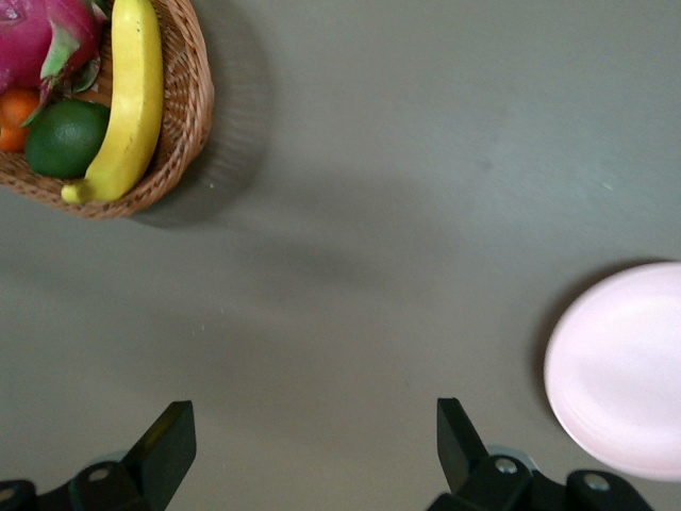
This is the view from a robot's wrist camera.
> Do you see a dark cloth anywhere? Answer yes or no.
No.
> Find a pink plate. Give the pixel, then the depth in cm.
(x=623, y=367), 37.2 cm
> Along the viewing direction, how far away is pixel (x=595, y=190)?
36.0 cm.
